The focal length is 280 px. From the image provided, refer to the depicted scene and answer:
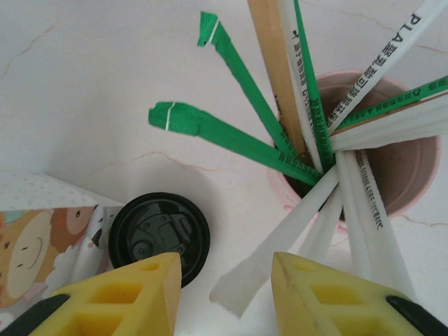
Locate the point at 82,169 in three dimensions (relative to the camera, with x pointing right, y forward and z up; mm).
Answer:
(-157, 305, -2)

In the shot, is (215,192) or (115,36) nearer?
(215,192)

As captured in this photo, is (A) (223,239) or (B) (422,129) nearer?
(B) (422,129)

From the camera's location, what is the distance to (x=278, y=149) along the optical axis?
169mm

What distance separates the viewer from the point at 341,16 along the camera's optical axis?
0.29m

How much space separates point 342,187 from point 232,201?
12.9cm

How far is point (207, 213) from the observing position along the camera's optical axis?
0.922 feet

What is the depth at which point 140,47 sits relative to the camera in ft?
1.03

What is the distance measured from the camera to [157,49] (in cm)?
31.2

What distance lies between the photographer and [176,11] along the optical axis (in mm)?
316

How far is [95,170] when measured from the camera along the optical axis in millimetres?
303

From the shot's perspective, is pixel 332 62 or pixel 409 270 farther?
pixel 332 62

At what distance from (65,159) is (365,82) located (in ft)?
1.00

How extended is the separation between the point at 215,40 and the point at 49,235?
166 mm

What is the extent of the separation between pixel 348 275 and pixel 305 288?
0.047 ft

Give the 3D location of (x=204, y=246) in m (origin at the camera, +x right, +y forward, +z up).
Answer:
(-0.016, 0.252, -0.072)

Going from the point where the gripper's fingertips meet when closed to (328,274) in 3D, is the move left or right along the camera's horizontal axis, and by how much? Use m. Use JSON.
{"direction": "right", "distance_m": 0.027}

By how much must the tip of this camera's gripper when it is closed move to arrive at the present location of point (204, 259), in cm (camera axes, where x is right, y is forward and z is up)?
(-1.8, 15.9, -5.0)

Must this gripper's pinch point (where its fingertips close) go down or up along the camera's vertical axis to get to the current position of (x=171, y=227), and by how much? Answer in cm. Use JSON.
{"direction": "down", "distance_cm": 2.3}

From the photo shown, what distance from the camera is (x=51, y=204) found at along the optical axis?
19.1 cm

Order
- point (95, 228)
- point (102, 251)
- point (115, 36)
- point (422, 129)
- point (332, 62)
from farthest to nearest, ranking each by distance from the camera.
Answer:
point (115, 36) → point (332, 62) → point (102, 251) → point (95, 228) → point (422, 129)

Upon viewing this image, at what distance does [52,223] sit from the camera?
0.18m

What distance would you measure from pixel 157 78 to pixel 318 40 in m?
0.18

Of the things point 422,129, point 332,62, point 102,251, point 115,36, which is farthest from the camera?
point 115,36

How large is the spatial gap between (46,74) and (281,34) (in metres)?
0.32

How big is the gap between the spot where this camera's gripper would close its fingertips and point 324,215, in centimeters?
8.8

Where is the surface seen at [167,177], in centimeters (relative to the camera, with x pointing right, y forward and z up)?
(-5.8, 29.1, -1.0)
